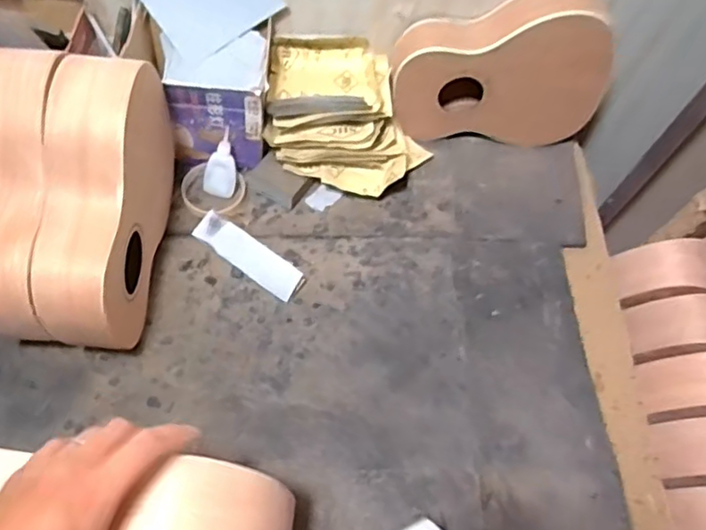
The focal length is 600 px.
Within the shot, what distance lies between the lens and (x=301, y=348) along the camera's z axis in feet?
2.27

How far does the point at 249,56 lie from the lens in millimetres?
796

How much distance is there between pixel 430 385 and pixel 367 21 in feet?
1.55

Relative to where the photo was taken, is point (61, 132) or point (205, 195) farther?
point (205, 195)

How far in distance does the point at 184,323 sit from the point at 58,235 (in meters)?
0.20

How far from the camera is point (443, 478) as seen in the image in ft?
2.11

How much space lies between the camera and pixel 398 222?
2.647 ft

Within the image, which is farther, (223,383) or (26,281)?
(223,383)

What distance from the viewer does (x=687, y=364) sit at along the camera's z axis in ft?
2.46

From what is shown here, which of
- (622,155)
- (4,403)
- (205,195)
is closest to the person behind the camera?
(4,403)

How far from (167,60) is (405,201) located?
0.38 metres

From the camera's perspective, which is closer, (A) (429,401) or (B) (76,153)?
(B) (76,153)

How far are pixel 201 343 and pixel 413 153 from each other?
392mm

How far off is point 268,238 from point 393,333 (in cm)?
20.0

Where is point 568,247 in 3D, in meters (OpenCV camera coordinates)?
(0.278, -0.020, 0.819)

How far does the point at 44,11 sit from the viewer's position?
738mm

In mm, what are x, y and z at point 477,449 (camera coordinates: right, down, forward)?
(133, 202, 656)

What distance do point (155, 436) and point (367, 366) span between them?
1.172 ft

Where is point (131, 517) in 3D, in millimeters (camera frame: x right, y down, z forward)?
(-148, 169, 374)

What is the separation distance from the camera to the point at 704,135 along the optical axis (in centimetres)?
105.5

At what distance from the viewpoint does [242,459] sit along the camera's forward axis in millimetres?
622

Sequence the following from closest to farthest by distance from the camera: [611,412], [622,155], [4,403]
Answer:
[4,403] → [611,412] → [622,155]

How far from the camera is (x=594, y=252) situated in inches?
32.02
